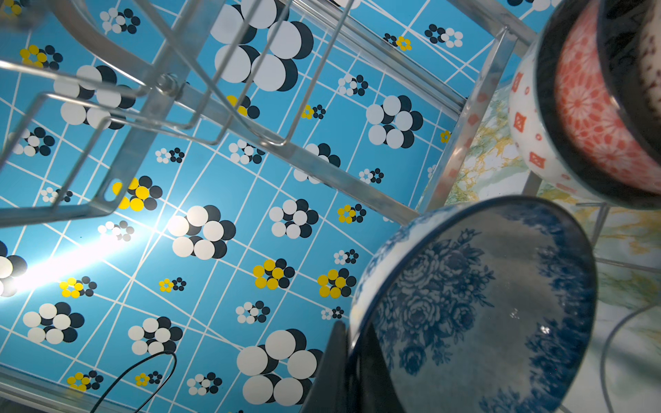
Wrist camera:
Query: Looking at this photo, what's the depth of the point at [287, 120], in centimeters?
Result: Roughly 56.6 centimeters.
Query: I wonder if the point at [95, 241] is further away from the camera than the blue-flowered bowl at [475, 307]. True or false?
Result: true
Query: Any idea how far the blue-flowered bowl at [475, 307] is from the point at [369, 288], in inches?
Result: Best guess: 3.6 inches.
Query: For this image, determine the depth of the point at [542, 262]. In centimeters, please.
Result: Looks like 11.9 centimeters.
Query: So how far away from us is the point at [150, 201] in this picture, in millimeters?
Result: Approximately 551 millimeters.
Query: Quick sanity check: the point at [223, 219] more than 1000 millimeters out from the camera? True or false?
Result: false
